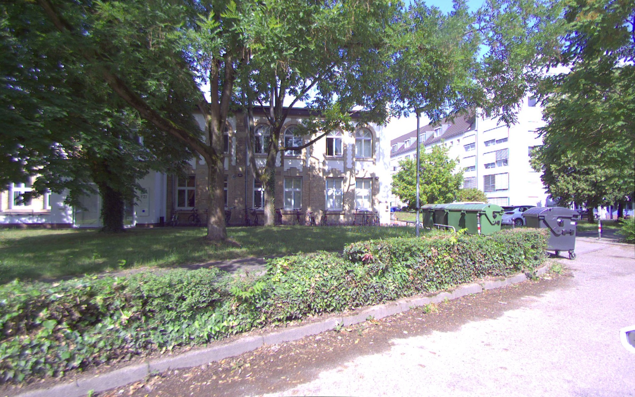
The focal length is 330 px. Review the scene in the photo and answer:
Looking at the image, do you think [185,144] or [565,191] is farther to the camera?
[565,191]

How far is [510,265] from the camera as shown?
20.7 feet

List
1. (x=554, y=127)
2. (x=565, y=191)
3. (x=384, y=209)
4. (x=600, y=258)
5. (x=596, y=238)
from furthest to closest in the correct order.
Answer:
(x=565, y=191) > (x=384, y=209) > (x=554, y=127) > (x=596, y=238) > (x=600, y=258)

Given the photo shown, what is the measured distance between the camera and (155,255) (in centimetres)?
739

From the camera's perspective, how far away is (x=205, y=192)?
21.8 meters

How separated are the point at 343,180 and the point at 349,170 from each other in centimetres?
106

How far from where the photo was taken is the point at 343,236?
11.1 meters

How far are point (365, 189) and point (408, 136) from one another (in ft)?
162

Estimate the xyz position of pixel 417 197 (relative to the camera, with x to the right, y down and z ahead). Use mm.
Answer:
(11402, -380, 38102)

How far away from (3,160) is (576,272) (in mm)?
14586

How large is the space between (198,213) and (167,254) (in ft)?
45.7

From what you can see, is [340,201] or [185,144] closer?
[185,144]

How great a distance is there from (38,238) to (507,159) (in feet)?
155

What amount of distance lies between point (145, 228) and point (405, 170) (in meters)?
33.7

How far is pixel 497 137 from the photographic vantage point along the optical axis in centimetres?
4536

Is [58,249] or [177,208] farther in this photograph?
[177,208]

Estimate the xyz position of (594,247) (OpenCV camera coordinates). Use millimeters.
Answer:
(9197, 1500, 10911)

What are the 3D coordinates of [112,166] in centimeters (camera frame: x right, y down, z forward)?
(-775, -122, 1221)

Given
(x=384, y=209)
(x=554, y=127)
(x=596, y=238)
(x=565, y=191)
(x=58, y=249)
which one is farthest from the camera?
(x=565, y=191)

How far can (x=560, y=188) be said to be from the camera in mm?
26709

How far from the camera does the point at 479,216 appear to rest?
13.6 meters

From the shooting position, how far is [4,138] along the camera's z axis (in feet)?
25.6

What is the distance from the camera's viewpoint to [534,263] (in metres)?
7.00
